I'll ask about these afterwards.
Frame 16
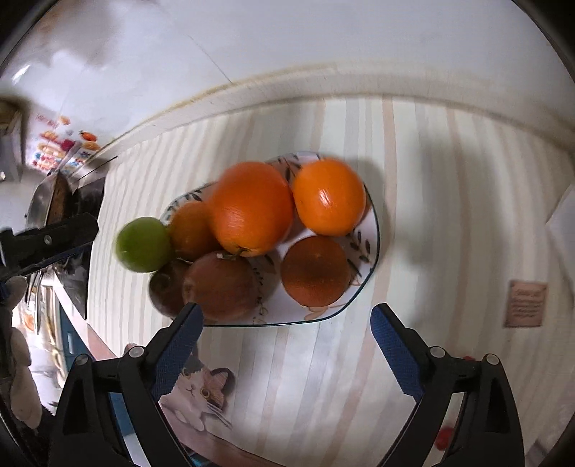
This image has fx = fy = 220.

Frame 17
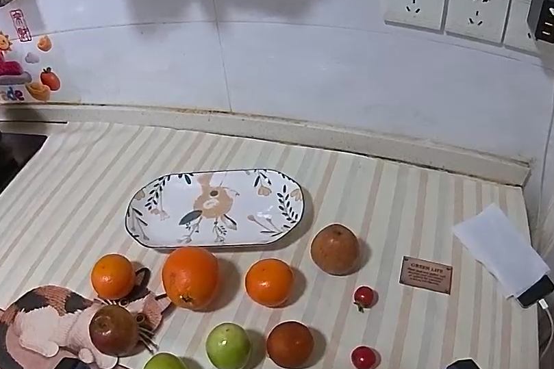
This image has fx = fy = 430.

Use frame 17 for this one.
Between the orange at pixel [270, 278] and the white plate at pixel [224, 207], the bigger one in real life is the white plate.
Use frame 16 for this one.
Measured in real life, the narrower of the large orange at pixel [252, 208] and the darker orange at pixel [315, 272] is the darker orange.
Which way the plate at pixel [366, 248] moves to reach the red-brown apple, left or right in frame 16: left.
